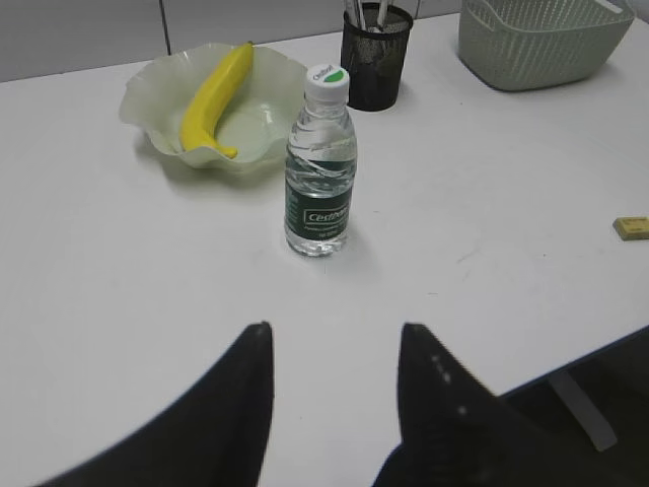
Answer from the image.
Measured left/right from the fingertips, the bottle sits 6 millimeters to the left.
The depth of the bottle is 377 millimeters.
